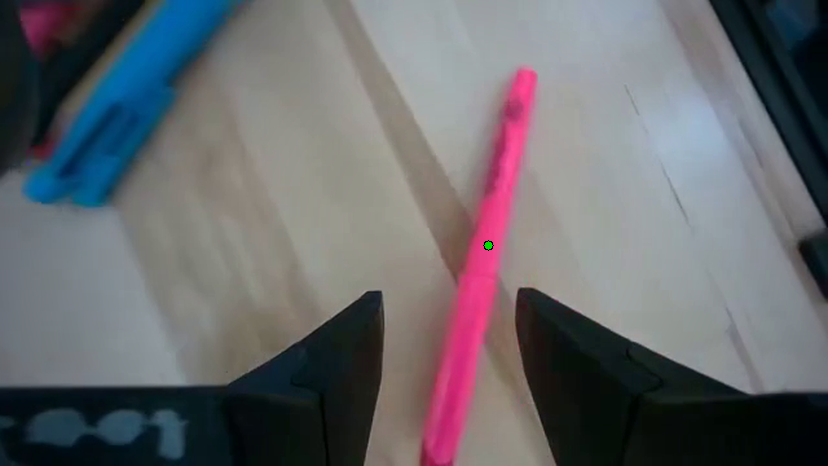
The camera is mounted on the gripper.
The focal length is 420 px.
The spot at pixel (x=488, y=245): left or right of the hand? Right
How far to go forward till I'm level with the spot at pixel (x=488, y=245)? 29 mm
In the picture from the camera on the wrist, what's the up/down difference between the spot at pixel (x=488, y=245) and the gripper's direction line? 7 mm up
